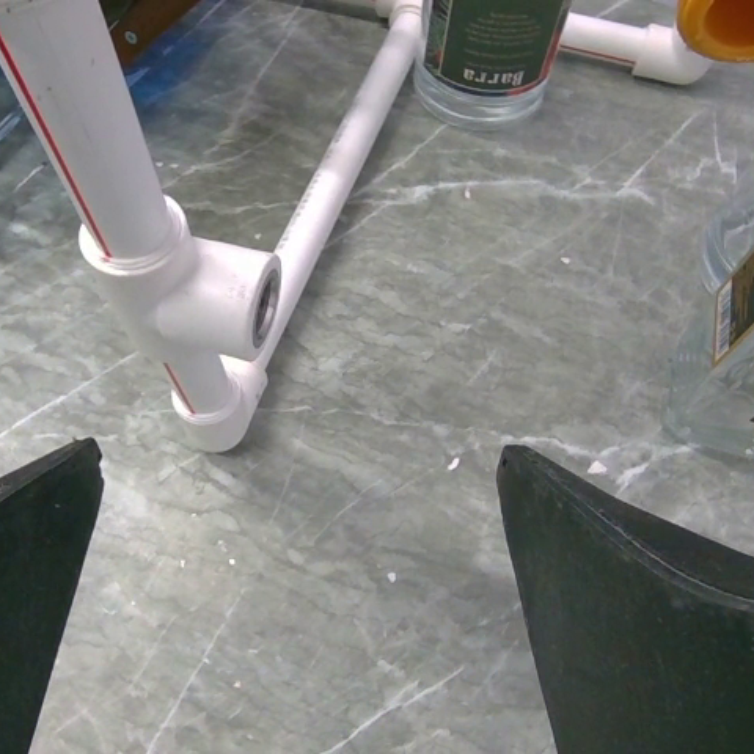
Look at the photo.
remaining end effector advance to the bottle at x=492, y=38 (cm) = 33
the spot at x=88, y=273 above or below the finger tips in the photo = above
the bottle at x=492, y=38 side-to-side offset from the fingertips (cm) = 11 right
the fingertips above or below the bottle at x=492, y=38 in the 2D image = below
